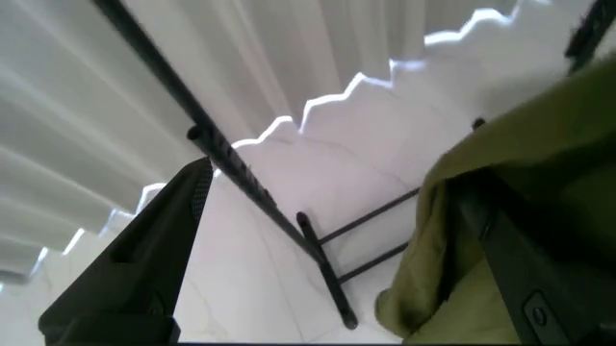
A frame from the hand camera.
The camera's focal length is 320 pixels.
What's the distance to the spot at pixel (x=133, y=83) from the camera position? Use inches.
The z-distance from the camera to the spot at pixel (x=133, y=83) is 37.6 in.

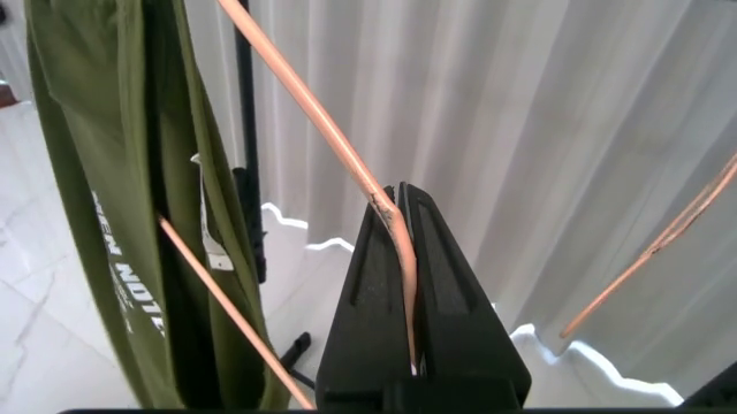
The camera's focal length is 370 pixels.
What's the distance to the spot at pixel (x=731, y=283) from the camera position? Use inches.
The z-distance from the camera to the spot at pixel (x=731, y=283) is 36.7 in.

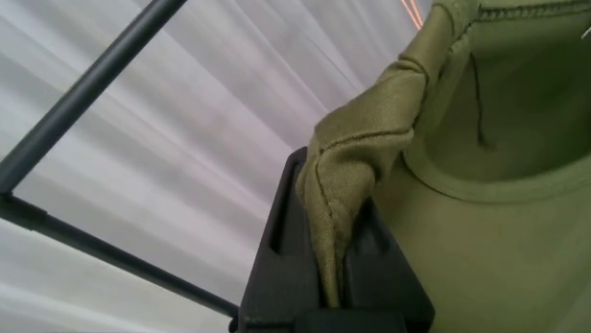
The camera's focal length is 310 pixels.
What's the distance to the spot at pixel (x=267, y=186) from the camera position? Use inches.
The z-distance from the camera to the spot at pixel (x=267, y=186) is 48.0 in.

